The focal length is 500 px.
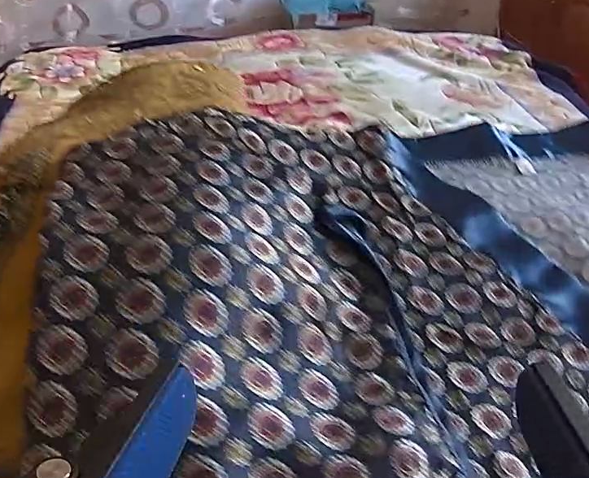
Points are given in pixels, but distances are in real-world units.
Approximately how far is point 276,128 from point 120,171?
109 mm

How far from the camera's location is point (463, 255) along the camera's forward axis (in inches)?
10.21

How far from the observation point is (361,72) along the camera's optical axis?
3.796 feet

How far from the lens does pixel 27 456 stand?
126 mm

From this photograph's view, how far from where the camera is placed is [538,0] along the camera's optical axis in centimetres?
175.8

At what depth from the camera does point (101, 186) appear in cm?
20.8

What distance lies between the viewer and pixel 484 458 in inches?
6.72

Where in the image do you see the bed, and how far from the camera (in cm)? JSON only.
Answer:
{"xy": [368, 79], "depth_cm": 113.3}

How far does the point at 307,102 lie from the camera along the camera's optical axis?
3.400ft

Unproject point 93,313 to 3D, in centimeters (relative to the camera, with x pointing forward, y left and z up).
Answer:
(15.9, 6.9, -2.5)

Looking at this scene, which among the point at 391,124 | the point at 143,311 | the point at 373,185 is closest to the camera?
the point at 143,311

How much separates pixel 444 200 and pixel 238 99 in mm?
150

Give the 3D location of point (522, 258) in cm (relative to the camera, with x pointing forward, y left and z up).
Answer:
(25.9, -12.7, -1.1)

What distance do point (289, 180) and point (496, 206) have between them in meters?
0.136

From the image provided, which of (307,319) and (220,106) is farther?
(220,106)

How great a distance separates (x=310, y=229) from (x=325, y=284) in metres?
0.034

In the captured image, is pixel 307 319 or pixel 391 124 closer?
pixel 307 319

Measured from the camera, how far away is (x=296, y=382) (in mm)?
178
